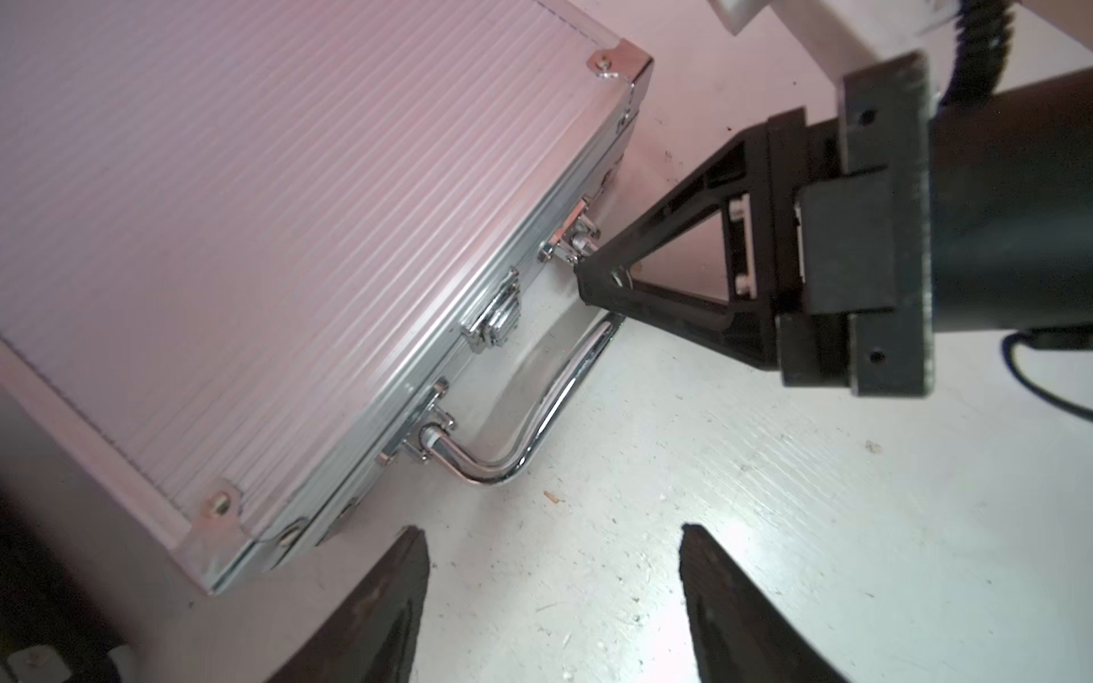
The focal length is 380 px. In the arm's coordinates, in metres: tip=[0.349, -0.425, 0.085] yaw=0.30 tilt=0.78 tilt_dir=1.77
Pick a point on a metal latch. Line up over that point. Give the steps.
Metal latch: at (491, 328)
Spot straight below the gripper: (532, 516)
Offset right in the image ≈ -0.017 m
Offset up in the image ≈ 0.064 m
Image right, in the arm's axes = (cos(yaw), sin(yaw)) = (cos(0.30), sin(0.30)) = (0.955, 0.296)
Image up, in the arm's axes = (-sin(yaw), cos(yaw)) = (-0.296, 0.955)
Move = offset right * image right + offset up * image up = -0.017 * (0.955, 0.296) + 0.064 * (-0.296, 0.955) = (-0.035, 0.056) m
New position = tip + move = (0.349, -0.425) + (-0.035, 0.056) = (0.314, -0.369) m
Length of the move = sqrt((-0.035)^2 + 0.056^2) = 0.066 m
Lined up to begin with (within 0.02 m)? 0.066 >= 0.02, so no
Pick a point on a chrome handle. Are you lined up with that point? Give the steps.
Chrome handle: at (487, 473)
Spot straight below the gripper: (532, 516)
Offset right in the image ≈ -0.019 m
Offset up in the image ≈ 0.016 m
Image right, in the arm's axes = (cos(yaw), sin(yaw)) = (cos(0.30), sin(0.30)) = (0.955, 0.296)
Image up, in the arm's axes = (-sin(yaw), cos(yaw)) = (-0.296, 0.955)
Move = offset right * image right + offset up * image up = -0.019 * (0.955, 0.296) + 0.016 * (-0.296, 0.955) = (-0.023, 0.010) m
New position = tip + move = (0.349, -0.425) + (-0.023, 0.010) = (0.326, -0.415) m
Length of the move = sqrt((-0.023)^2 + 0.010^2) = 0.025 m
Lined up (within 0.02 m)? 0.025 >= 0.02, so no
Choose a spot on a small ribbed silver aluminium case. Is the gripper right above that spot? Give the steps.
Small ribbed silver aluminium case: at (286, 179)
Spot straight below the gripper: (532, 516)
Offset right in the image ≈ -0.083 m
Offset up in the image ≈ 0.102 m
Image right, in the arm's axes = (cos(yaw), sin(yaw)) = (cos(0.30), sin(0.30)) = (0.955, 0.296)
Image up, in the arm's axes = (-sin(yaw), cos(yaw)) = (-0.296, 0.955)
Move = offset right * image right + offset up * image up = -0.083 * (0.955, 0.296) + 0.102 * (-0.296, 0.955) = (-0.109, 0.073) m
New position = tip + move = (0.349, -0.425) + (-0.109, 0.073) = (0.240, -0.352) m
Length of the move = sqrt((-0.109)^2 + 0.073^2) = 0.131 m
Lined up (within 0.02 m)? 0.131 >= 0.02, so no
